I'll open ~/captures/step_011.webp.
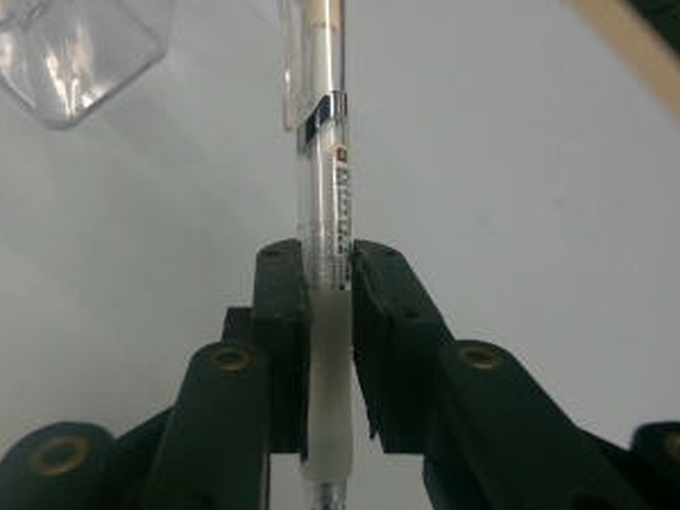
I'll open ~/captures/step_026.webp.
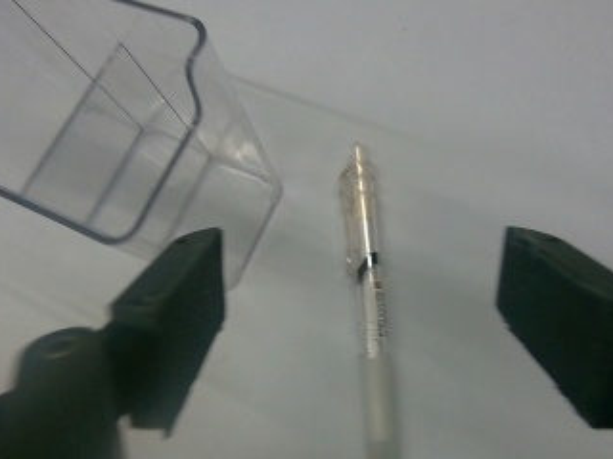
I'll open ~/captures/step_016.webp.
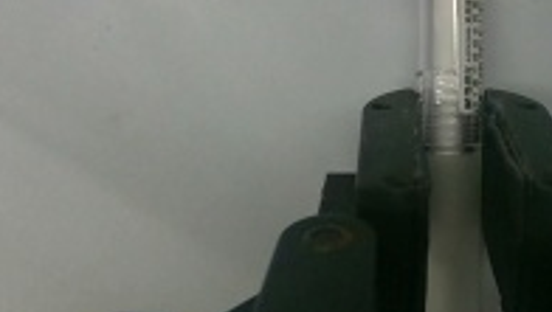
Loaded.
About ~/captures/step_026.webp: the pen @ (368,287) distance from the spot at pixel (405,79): 4.2 in
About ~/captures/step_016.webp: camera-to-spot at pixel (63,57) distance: 5.1 in
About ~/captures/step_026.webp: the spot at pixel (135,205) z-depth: 8.3 in
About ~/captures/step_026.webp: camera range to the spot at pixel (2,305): 8.2 in
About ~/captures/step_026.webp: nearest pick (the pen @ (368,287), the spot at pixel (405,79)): the pen @ (368,287)
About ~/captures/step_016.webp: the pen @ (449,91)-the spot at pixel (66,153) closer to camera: the pen @ (449,91)
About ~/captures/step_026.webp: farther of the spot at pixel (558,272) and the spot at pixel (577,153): the spot at pixel (577,153)
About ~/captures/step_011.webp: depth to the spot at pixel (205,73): 8.0 in
